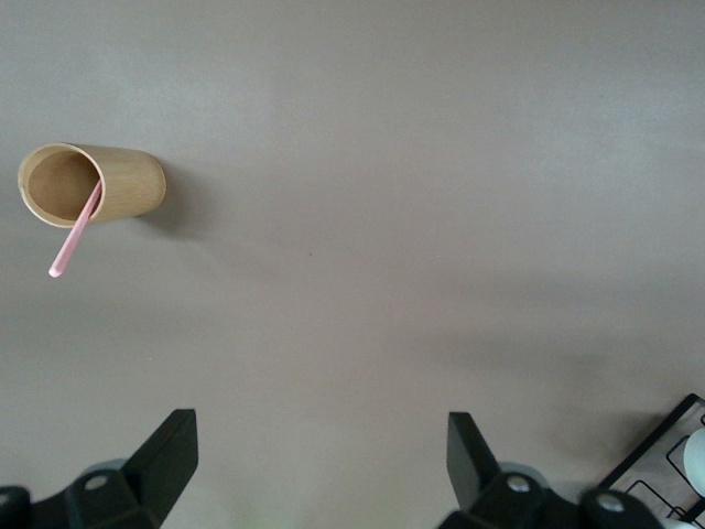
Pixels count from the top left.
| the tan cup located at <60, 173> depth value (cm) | 43.7 |
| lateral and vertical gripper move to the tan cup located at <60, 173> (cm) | left 29.2, then up 12.3 |
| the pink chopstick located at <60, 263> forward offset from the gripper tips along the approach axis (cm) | 18.3 |
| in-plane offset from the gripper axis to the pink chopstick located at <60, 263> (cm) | left 22.4, then up 4.1 |
